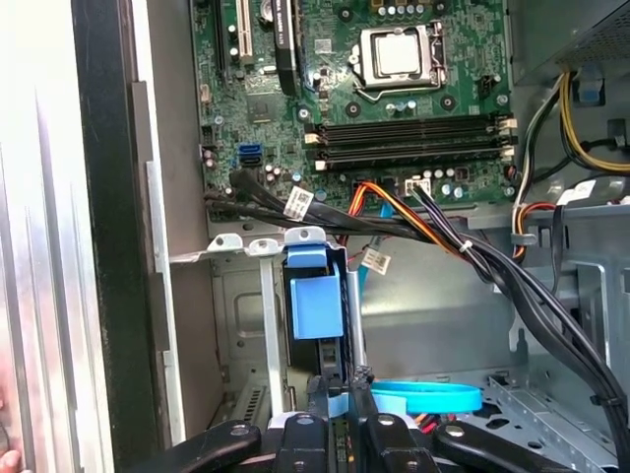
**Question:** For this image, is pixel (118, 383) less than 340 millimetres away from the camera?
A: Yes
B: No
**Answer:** A

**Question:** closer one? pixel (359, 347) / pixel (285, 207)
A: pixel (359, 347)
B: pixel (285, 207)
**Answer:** A

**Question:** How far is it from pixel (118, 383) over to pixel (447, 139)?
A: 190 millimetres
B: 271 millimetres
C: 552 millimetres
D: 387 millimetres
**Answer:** B

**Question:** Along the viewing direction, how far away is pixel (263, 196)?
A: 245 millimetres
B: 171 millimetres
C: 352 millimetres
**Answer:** A

